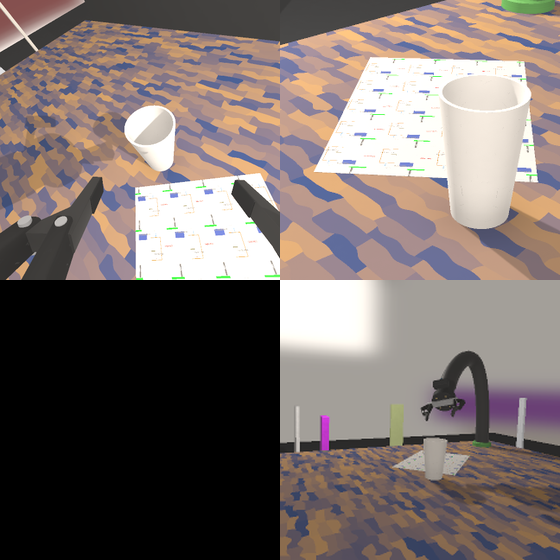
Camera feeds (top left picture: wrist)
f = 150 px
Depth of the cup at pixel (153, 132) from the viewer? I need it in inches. About 10.3 in.
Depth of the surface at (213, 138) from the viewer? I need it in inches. About 11.2 in.
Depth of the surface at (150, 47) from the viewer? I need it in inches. About 20.9 in.
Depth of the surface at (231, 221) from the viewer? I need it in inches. About 8.3 in.
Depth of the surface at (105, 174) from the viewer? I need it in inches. About 12.0 in.
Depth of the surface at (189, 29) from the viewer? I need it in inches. About 22.5 in.
